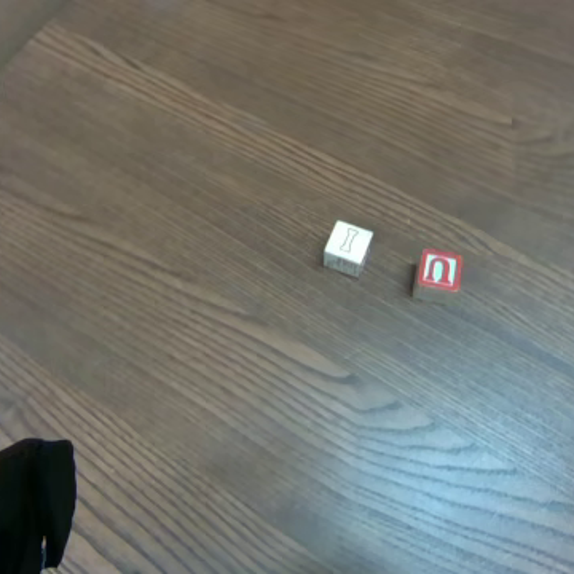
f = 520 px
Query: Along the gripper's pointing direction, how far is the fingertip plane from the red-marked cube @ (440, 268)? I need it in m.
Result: 0.284
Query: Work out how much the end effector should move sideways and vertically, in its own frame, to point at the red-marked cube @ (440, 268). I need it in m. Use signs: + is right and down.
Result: (0.098, 0.086)
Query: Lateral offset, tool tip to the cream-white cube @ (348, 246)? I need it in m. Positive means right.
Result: 0.030
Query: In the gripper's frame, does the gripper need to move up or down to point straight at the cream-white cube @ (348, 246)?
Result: down
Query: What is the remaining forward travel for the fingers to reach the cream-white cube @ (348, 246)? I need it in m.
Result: 0.301
